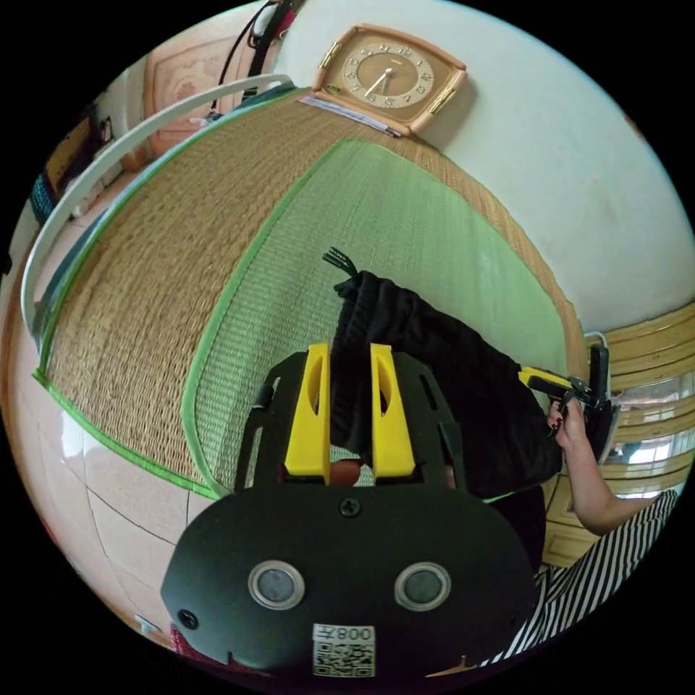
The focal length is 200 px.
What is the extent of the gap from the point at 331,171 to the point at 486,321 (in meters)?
0.45

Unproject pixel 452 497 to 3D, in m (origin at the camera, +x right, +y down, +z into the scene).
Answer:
(0.031, 0.043, 0.047)

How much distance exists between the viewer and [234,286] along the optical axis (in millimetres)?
213

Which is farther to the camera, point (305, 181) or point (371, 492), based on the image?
point (305, 181)

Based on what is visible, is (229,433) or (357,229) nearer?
(229,433)

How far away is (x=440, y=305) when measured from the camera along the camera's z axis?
33.5 cm

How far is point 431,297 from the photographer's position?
0.33 meters

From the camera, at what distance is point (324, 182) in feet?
0.94

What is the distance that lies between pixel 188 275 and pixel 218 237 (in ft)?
0.22

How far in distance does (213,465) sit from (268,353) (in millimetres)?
139

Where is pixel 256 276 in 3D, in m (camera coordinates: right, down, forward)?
(-0.115, -0.095, 0.224)

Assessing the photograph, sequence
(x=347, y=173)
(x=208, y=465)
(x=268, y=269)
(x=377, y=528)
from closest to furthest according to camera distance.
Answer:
(x=377, y=528) → (x=208, y=465) → (x=268, y=269) → (x=347, y=173)

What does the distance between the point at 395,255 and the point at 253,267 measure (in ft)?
0.74

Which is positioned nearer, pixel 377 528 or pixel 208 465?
pixel 377 528

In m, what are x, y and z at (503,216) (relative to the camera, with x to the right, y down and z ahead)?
(0.649, -0.581, 0.587)

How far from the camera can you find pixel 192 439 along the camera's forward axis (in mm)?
166

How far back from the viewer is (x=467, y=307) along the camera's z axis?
1.194 feet

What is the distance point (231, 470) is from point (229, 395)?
0.267ft

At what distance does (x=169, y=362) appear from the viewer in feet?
0.56

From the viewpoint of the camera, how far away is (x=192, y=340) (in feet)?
0.61

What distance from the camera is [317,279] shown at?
0.25m

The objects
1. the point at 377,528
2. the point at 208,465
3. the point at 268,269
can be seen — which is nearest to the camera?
the point at 377,528

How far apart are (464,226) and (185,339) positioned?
2.074 ft
